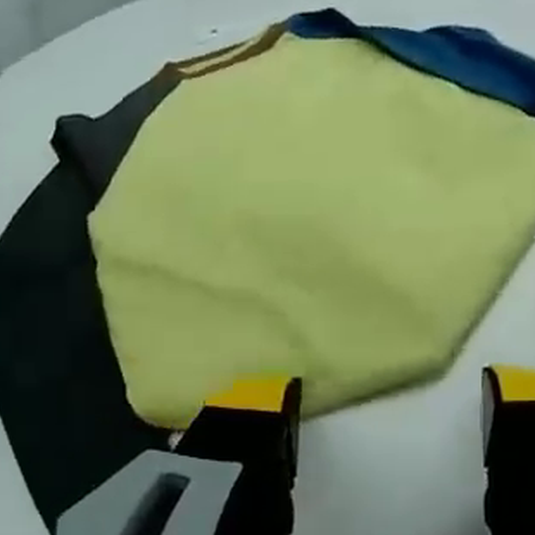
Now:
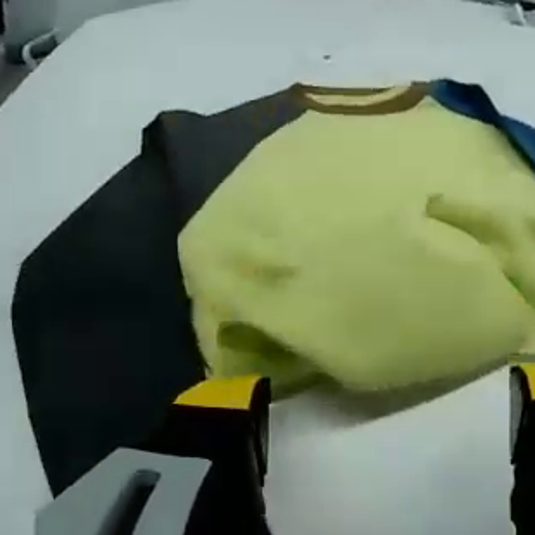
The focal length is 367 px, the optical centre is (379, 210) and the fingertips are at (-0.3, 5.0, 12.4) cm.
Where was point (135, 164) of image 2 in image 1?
[56, 176]
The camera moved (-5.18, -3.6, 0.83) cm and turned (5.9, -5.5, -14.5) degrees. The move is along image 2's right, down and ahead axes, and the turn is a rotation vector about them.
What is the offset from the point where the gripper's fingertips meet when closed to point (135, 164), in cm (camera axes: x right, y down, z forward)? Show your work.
Match in image 1: (56, 176)
Lens distortion: too large to triangulate
Estimated depth: about 21.7 cm
Right of the camera: about -17.3 cm
Down from the camera: about -3.2 cm
Offset = (right, down, depth) - fingertips = (-17.3, -3.2, 21.7) - (-0.3, 5.0, 12.4) = (-17.0, -8.2, 9.3) cm
If I closed now, would that point be between the fingertips? no
